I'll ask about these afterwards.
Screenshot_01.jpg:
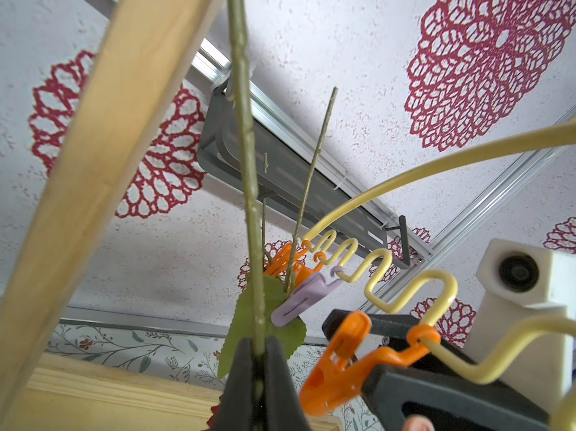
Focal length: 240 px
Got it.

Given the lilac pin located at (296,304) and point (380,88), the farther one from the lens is point (380,88).
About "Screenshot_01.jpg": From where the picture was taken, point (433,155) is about 0.563 m away.
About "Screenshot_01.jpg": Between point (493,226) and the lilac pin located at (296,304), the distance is 0.769 m.
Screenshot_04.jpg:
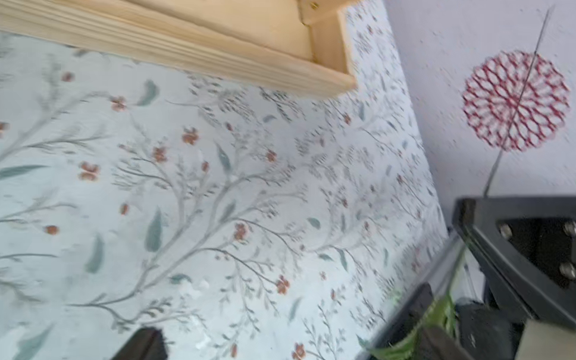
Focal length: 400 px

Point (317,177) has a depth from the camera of 0.469 m.
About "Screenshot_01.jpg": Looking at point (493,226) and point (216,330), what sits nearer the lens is point (216,330).
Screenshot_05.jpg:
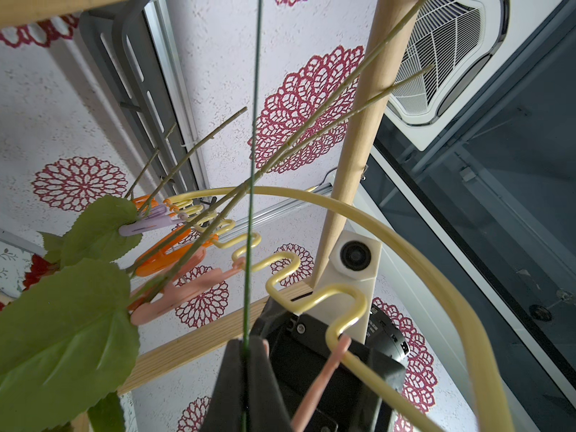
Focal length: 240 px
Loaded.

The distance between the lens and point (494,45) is 1.506 m.
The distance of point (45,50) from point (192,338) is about 0.494 m.
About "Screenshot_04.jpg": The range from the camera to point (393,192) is 0.601 m.
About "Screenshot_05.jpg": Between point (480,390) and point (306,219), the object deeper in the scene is point (306,219).
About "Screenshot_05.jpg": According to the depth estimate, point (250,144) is 0.624 m from the camera.
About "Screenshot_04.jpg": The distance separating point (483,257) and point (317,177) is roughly 0.277 m.
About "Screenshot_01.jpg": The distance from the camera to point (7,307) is 0.076 m.
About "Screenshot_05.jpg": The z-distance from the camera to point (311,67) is 0.516 m.
